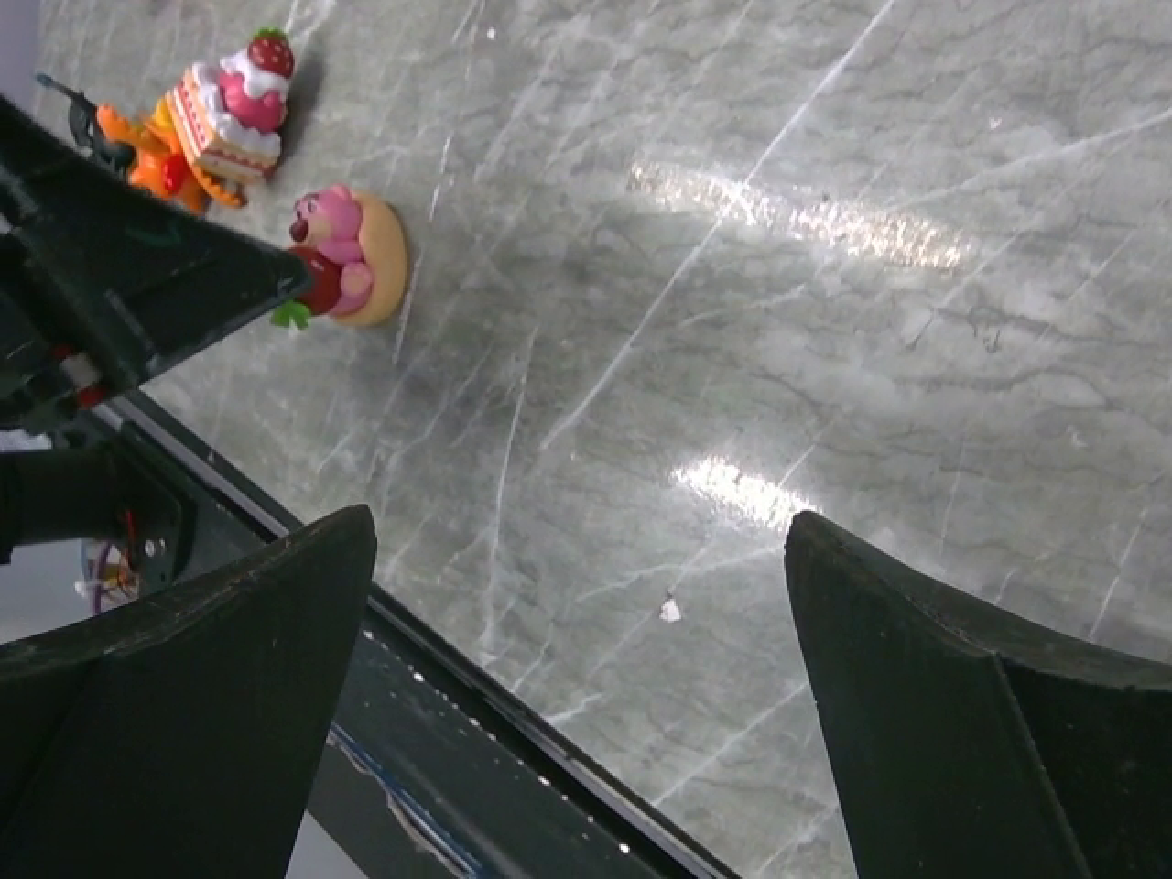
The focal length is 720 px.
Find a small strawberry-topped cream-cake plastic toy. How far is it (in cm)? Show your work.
Location: (226, 105)
Edge pixels: (181, 146), (288, 90)
Size in the image = √((288 - 181)² + (146 - 90)²) = 121 px
Physical size ≈ 6.2 cm
Distance from the camera = focal length · physical size / size in the image = 720 · 6.2 / 121 = 36.9 cm
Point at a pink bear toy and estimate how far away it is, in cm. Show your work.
Location: (326, 224)
Edge pixels: (311, 195), (367, 297)
Size in the image = √((367 - 311)² + (297 - 195)²) = 116 px
Physical size ≈ 5.2 cm
Distance from the camera = focal length · physical size / size in the image = 720 · 5.2 / 116 = 32.3 cm
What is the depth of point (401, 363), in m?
0.34
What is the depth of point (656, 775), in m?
0.27
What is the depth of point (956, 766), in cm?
7.6
